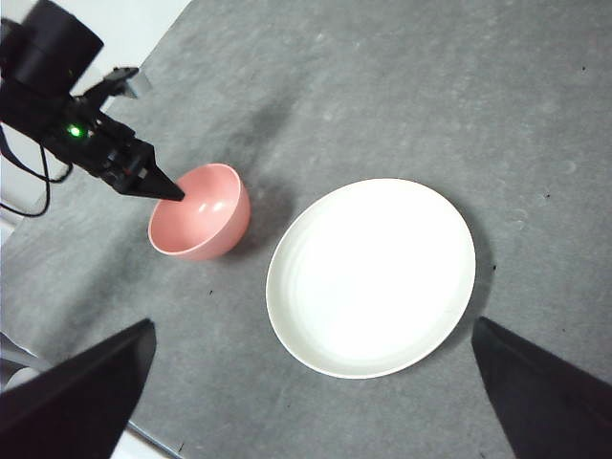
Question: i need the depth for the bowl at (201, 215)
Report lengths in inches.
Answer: 21.3

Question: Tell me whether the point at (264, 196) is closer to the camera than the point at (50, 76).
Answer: No.

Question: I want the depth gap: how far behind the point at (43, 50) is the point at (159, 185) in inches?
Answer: 5.1

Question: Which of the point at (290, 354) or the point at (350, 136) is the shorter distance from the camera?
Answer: point at (290, 354)

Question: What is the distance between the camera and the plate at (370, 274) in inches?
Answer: 16.3

